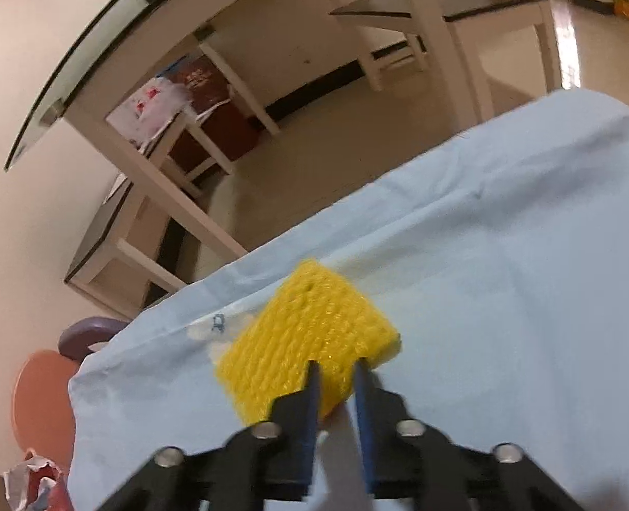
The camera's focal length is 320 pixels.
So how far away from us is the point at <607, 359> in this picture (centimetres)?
7 centimetres
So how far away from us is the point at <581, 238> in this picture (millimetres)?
98 millimetres
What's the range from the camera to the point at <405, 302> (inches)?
5 inches
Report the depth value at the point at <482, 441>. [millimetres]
84 millimetres
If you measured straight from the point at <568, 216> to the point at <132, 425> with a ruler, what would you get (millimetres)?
289 millimetres
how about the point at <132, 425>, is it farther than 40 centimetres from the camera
no
